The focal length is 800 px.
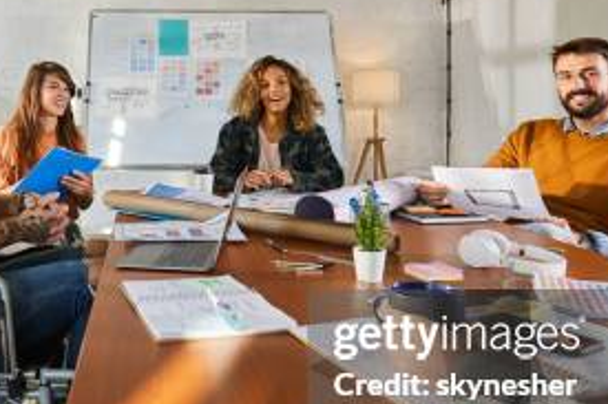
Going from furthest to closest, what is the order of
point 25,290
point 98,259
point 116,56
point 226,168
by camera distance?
point 116,56
point 226,168
point 98,259
point 25,290

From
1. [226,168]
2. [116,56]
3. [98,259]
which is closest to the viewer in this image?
[98,259]

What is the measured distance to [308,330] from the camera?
119cm

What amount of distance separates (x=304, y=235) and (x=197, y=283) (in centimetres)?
59

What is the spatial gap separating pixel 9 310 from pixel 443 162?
19.4 feet

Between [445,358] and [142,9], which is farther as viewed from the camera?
[142,9]

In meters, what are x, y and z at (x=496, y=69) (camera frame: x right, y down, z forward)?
(1.43, -1.01, 6.33)

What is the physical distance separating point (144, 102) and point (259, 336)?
5308 mm

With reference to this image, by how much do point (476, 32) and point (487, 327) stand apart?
230 inches

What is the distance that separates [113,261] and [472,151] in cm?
535

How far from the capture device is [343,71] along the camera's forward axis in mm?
6851

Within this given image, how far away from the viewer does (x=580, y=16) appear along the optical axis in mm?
5235

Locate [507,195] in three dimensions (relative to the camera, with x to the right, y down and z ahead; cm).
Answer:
(58, -2, 242)

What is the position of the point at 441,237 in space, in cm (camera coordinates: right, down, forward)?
(36, 10, 221)

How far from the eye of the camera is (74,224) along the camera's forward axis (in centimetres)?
307

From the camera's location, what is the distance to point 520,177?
2.38 meters

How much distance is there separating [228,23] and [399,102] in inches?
63.3

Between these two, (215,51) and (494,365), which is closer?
(494,365)

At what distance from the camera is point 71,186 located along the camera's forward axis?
277 centimetres

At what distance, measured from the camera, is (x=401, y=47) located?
7029 mm

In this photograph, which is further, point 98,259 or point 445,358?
point 98,259

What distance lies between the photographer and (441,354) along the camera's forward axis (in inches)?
42.5

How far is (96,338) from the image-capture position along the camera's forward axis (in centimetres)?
112
